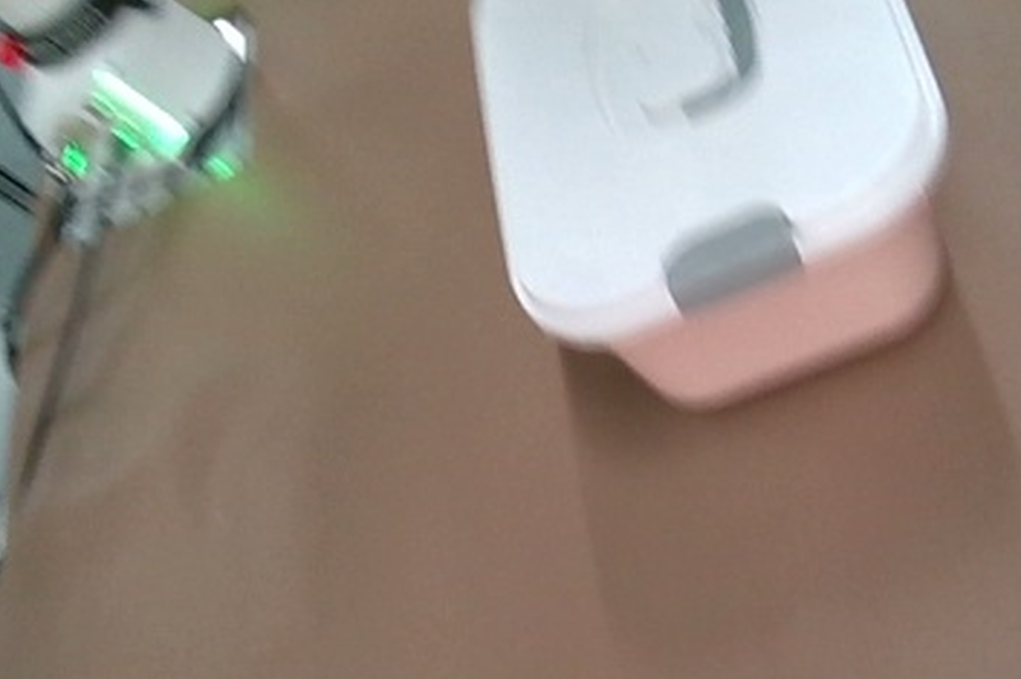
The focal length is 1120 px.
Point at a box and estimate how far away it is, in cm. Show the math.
Location: (712, 102)
Edges: (494, 196), (914, 32)
Apparent size = √((914 − 494)² + (196 − 32)²) = 451 px
Real size ≈ 24.0 cm
Depth = focal length × real size ÷ apparent size = 1120 × 24.0 ÷ 451 = 59.6 cm
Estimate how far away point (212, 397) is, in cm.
90.7
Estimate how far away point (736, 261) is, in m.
0.546
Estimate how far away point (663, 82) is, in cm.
61.1
